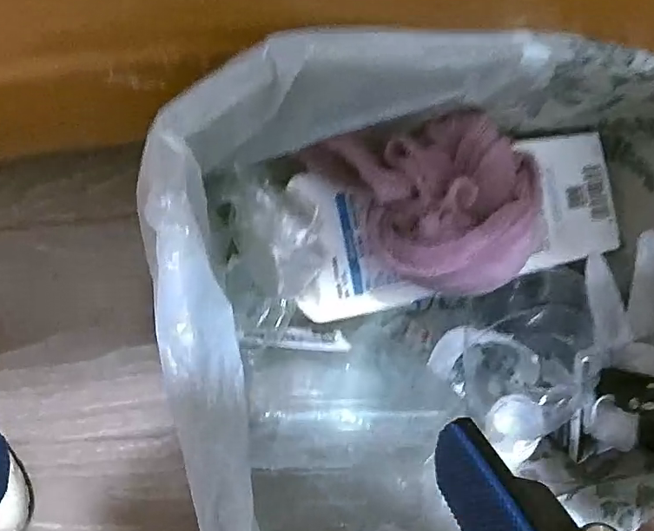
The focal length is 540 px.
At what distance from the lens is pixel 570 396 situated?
0.24 metres

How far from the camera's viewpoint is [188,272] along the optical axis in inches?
5.47

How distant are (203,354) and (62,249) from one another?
0.665ft

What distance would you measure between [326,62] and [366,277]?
0.397 feet

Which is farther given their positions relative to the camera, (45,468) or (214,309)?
(45,468)

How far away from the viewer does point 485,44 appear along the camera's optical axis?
0.16 metres

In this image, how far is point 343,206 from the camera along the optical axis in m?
0.24

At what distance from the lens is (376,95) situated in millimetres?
179

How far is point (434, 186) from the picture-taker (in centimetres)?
20.9

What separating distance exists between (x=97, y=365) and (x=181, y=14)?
23.9 centimetres

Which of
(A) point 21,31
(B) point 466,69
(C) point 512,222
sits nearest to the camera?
(A) point 21,31

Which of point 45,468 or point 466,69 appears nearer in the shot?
point 466,69

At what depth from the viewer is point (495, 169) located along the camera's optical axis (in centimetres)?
20.7

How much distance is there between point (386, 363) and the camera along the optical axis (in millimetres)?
265

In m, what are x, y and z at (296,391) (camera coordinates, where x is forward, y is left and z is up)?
(0.251, 0.014, -0.060)

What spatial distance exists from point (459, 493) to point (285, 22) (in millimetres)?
130

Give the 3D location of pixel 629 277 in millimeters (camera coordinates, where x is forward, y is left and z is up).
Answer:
(277, -178, -5)

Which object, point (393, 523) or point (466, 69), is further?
point (393, 523)

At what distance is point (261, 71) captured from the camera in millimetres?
141

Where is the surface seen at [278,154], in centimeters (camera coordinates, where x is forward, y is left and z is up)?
(21.2, 1.9, 4.5)

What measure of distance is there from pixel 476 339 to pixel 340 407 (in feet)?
0.26

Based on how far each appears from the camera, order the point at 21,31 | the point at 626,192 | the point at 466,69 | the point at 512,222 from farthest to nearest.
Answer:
1. the point at 626,192
2. the point at 512,222
3. the point at 466,69
4. the point at 21,31

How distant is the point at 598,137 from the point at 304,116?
0.666 ft
